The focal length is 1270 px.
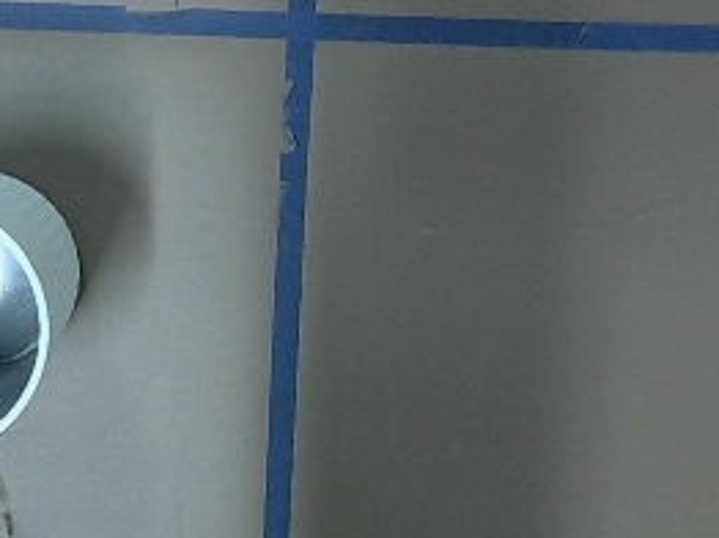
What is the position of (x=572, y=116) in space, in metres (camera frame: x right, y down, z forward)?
(0.077, -0.056, 0.474)

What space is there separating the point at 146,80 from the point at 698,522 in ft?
0.874

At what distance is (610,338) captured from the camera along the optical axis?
49.0cm

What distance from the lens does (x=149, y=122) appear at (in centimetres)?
46.0

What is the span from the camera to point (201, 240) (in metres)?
0.470

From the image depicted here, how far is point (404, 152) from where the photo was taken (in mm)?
471

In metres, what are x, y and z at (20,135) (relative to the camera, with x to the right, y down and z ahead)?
(-0.124, -0.049, 0.457)

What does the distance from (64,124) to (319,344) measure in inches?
4.94

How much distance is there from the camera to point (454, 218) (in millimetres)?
477

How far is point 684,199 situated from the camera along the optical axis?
483 millimetres

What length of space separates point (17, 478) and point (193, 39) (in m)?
0.180

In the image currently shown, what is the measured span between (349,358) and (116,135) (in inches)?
4.75

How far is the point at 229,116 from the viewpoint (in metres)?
0.462

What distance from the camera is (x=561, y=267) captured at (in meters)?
0.484

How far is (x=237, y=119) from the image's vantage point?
463 millimetres

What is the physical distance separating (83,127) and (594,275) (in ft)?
0.644

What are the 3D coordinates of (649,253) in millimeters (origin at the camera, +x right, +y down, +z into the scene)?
(105, -6, 486)

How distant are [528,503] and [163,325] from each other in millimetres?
154
